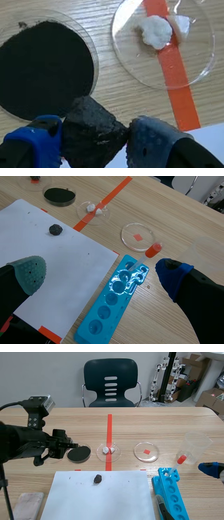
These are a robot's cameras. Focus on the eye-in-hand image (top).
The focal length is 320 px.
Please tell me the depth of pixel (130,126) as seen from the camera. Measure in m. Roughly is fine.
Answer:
0.14 meters
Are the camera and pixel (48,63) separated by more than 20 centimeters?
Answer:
yes
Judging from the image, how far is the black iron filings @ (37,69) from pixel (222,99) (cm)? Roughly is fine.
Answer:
16 centimeters
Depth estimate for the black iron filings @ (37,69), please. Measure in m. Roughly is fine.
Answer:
0.24 meters
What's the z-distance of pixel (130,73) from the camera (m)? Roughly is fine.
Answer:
0.27 meters
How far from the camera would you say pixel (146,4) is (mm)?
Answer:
286 millimeters
